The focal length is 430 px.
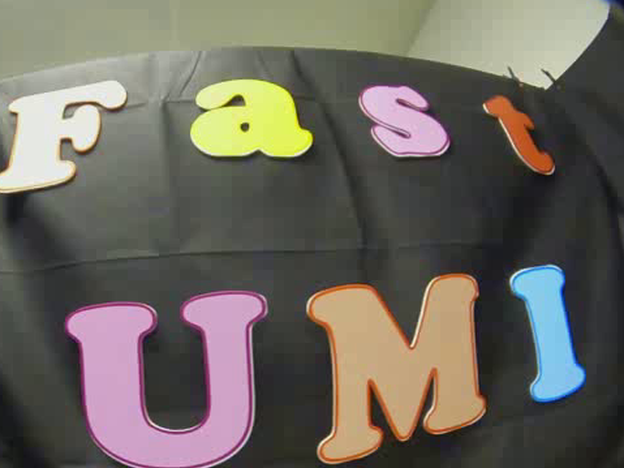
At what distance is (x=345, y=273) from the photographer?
2.275ft

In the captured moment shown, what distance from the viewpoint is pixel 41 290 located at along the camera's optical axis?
54.1cm

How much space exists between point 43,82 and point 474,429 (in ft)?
3.959

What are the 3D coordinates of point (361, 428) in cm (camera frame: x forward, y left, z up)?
(58.5, -10.0, -32.1)

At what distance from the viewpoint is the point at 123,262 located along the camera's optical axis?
59.0 centimetres

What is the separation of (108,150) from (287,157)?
0.328 m

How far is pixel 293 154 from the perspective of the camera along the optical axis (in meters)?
0.786

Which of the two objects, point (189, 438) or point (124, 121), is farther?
point (124, 121)

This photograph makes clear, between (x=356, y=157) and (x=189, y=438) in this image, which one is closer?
(x=189, y=438)

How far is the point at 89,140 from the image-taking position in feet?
2.277

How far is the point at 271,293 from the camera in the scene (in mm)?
630

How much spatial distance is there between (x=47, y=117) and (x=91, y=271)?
16.20 inches

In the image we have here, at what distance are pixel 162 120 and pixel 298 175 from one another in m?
0.283

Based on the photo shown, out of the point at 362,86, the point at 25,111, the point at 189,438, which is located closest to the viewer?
the point at 189,438

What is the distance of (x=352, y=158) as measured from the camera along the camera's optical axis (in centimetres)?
82.0

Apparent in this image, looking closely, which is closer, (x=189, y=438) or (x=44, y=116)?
(x=189, y=438)

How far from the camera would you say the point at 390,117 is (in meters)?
0.913

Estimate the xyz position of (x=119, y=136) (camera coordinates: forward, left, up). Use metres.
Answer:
(0.713, 0.340, 0.223)

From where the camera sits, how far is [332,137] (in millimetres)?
835

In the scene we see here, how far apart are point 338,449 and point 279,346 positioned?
20.4 cm

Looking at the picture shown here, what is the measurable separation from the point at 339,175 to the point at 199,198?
27.1cm

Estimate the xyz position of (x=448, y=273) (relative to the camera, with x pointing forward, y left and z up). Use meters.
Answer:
(0.765, -0.264, -0.066)

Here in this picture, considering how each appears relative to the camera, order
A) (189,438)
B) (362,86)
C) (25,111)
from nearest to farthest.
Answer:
(189,438) → (25,111) → (362,86)
